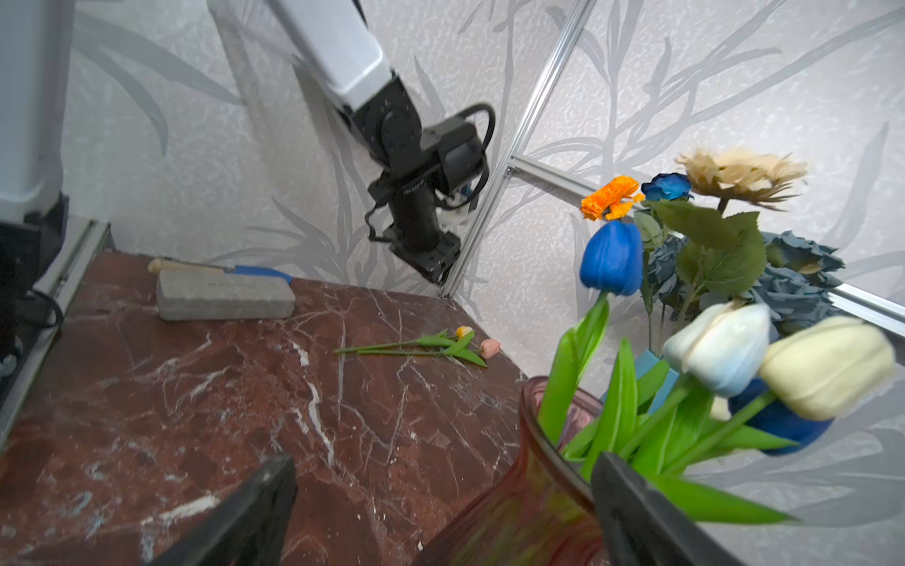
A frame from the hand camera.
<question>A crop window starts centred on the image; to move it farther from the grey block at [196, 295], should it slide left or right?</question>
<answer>right</answer>
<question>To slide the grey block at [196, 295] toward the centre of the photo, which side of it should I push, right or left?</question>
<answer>left</answer>
